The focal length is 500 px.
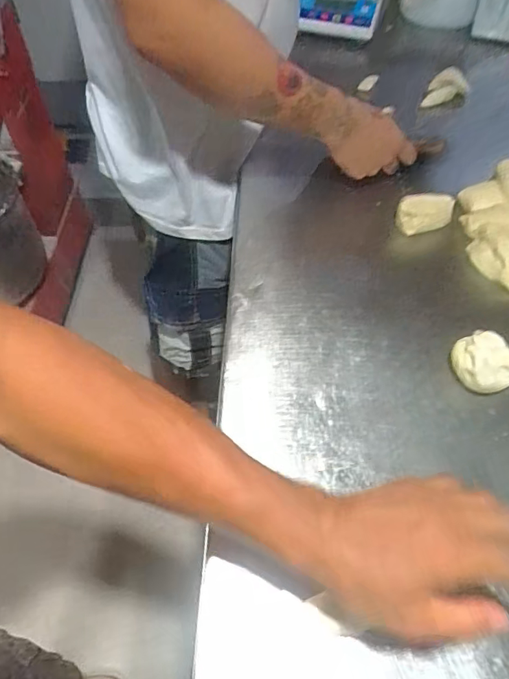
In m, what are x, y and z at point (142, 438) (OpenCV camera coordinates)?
(-0.064, 0.057, 0.287)

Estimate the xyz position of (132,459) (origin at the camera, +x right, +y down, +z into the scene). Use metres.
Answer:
(-0.069, 0.068, 0.284)

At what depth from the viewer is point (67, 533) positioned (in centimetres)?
115.4

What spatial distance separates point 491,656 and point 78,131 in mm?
2145

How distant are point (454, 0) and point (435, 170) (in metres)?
0.494

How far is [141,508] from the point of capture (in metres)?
1.175

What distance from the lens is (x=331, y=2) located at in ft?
2.993

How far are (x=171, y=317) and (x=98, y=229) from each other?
955 millimetres

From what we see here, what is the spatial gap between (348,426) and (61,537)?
36.72 inches

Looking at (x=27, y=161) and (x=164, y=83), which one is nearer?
(x=164, y=83)

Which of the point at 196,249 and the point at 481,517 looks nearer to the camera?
the point at 481,517

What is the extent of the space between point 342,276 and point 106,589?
93.5 centimetres

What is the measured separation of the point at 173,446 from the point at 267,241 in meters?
0.397

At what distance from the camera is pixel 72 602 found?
1109 millimetres

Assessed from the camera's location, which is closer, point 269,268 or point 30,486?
point 269,268

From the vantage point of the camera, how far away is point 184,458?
29.6 centimetres

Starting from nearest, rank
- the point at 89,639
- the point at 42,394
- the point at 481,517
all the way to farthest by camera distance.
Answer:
the point at 42,394 → the point at 481,517 → the point at 89,639

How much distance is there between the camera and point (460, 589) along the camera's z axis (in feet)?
0.980

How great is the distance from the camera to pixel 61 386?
268mm

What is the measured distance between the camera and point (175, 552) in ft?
3.754

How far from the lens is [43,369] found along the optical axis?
0.263 metres

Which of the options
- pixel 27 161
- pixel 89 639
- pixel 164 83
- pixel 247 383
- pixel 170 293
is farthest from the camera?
pixel 27 161

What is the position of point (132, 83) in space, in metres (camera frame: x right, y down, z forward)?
(-0.150, -0.314, 0.616)
